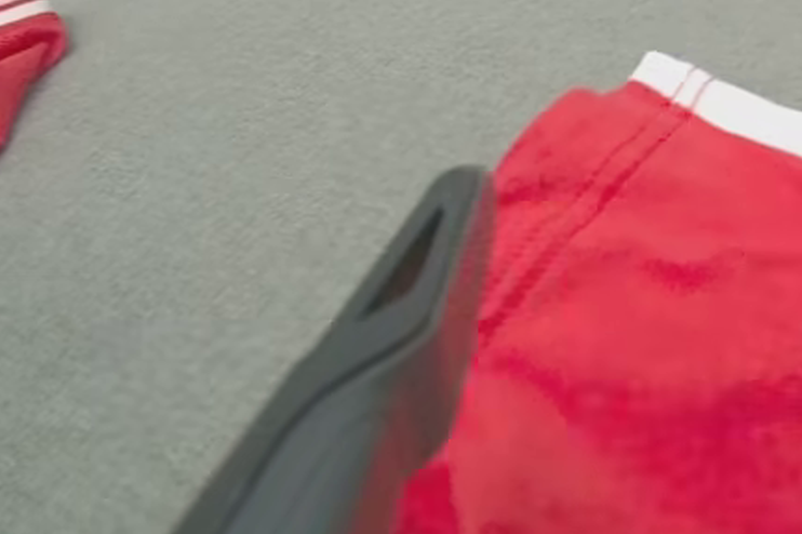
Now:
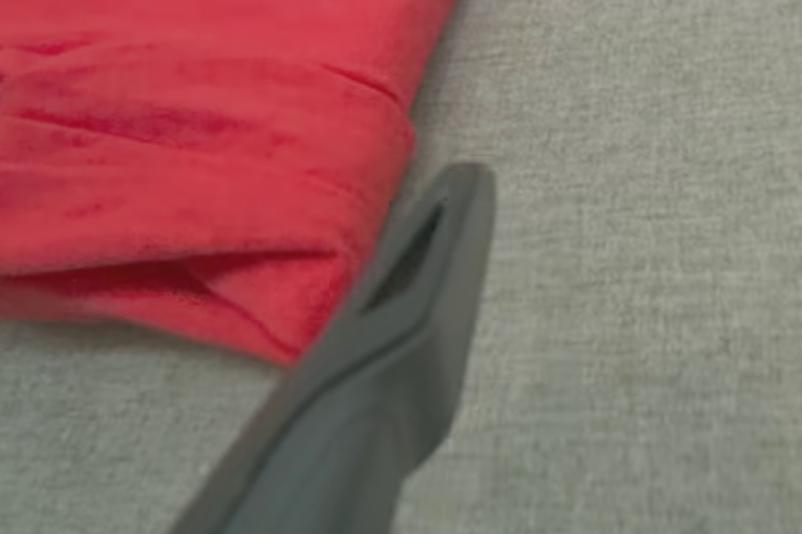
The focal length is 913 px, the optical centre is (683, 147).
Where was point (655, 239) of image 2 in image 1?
out of view
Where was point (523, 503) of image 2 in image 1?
out of view
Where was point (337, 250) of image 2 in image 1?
out of view
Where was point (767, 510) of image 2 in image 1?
out of view
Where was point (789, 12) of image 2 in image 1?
out of view
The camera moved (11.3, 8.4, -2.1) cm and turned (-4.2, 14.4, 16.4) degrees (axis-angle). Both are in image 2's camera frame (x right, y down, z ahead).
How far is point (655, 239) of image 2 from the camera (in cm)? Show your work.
In image 1: out of view, so can't triangulate
Depth ≈ 14.7 cm
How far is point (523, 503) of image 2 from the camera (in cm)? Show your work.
In image 1: out of view, so can't triangulate
Depth ≈ 12.4 cm
